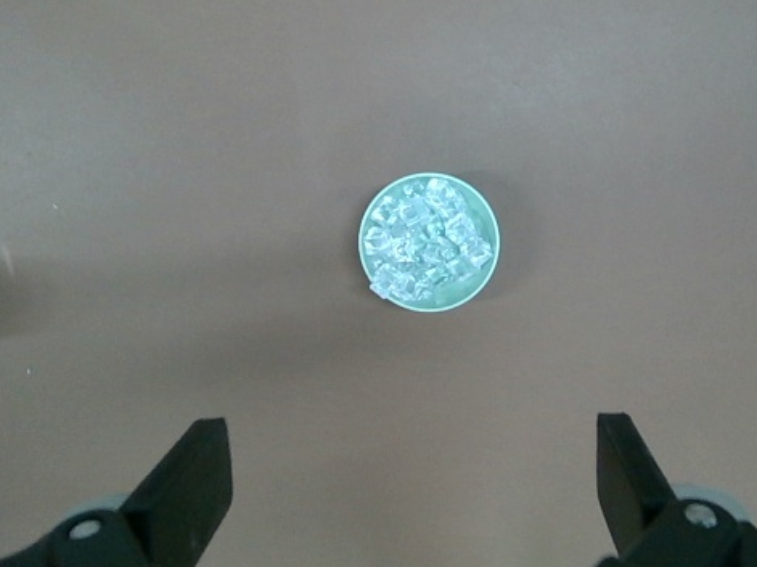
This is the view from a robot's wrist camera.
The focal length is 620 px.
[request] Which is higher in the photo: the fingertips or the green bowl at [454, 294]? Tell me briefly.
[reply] In the photo, the green bowl at [454, 294] appears higher than the fingertips.
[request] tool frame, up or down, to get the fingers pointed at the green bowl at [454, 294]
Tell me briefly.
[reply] It's down.
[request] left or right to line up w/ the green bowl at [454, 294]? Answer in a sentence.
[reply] The lateral correction needed for the green bowl at [454, 294] is to the right.
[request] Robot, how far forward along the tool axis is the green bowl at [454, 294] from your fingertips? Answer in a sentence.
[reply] To be level with the green bowl at [454, 294], the gripper must still advance 43.8 cm.
